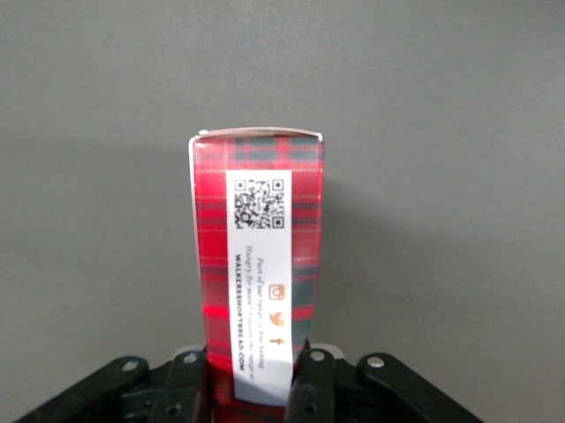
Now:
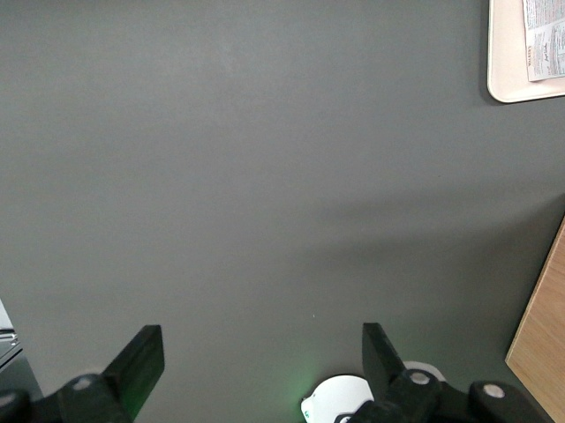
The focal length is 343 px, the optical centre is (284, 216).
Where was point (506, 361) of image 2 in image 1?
out of view
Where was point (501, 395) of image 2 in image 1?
on the gripper
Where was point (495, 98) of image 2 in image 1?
out of view
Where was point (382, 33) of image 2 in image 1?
[548, 72]
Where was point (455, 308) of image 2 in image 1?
out of view
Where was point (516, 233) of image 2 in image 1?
out of view
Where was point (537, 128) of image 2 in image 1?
out of view
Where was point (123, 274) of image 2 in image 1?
out of view
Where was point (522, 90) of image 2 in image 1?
out of view
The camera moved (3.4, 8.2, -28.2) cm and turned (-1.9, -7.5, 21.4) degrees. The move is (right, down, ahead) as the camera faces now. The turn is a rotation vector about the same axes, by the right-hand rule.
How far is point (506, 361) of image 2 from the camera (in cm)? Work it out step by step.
Same point in image 1: out of view, so can't triangulate
Estimated depth ≈ 66.7 cm
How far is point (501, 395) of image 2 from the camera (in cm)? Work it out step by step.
Same point in image 1: it moves with the camera, so can't triangulate
Estimated depth ≈ 9.1 cm
